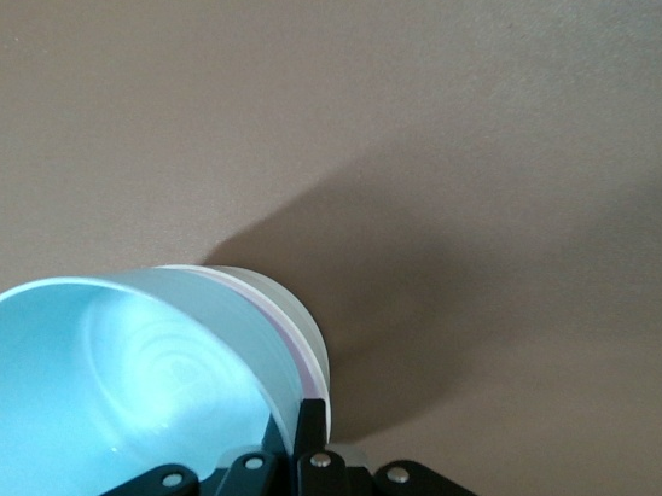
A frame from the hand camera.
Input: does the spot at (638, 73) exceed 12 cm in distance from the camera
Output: yes
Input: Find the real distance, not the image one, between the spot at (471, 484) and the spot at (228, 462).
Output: 11.7 cm
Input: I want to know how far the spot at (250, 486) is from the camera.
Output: 10.6 cm
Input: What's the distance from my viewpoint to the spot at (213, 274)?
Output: 18.6 cm
